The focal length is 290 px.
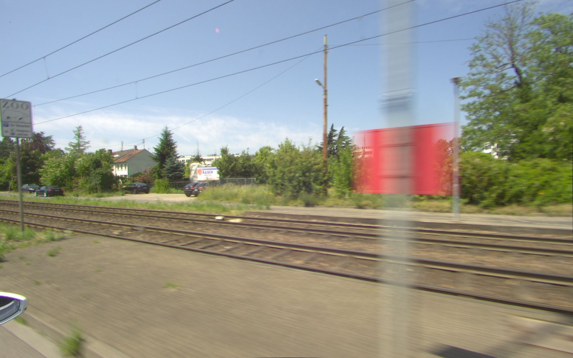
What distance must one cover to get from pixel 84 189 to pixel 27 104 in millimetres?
35842

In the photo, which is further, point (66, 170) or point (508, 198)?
point (66, 170)

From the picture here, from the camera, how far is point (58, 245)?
6.59m

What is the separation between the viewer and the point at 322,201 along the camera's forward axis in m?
18.8

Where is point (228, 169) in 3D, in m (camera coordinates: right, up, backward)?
(-6.75, 1.67, -33.81)

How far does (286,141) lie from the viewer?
148 ft

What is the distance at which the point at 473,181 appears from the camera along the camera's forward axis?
14486mm

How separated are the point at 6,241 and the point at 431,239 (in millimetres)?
10637

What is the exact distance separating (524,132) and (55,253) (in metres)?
26.8

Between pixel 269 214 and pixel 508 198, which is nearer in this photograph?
pixel 269 214

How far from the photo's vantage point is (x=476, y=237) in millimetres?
7961

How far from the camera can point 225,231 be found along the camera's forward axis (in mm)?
9592

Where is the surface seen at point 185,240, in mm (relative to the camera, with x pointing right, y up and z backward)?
(-2915, -1535, -8441)

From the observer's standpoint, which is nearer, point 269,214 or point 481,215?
point 269,214

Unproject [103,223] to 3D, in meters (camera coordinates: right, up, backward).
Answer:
(-7.16, -1.45, -11.42)

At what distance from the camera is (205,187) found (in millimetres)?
26664

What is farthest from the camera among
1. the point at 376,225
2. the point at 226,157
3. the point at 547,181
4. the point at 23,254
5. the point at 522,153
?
the point at 226,157

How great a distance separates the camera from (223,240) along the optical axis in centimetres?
794

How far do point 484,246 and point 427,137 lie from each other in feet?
20.5

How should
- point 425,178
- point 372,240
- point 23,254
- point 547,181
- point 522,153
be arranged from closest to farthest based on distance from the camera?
point 425,178
point 23,254
point 372,240
point 547,181
point 522,153

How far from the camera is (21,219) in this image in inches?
542

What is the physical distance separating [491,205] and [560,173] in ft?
10.8

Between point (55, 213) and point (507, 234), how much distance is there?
68.4 ft
